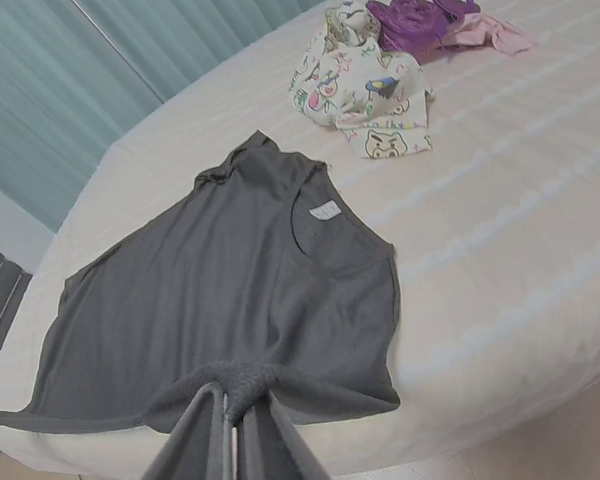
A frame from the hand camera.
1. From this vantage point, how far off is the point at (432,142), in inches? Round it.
13 in
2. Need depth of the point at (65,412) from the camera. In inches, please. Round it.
11 in
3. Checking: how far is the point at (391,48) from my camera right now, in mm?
438 mm
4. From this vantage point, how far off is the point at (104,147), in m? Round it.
1.64 m
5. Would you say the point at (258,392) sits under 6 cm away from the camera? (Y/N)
N
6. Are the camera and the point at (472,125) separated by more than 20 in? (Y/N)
N
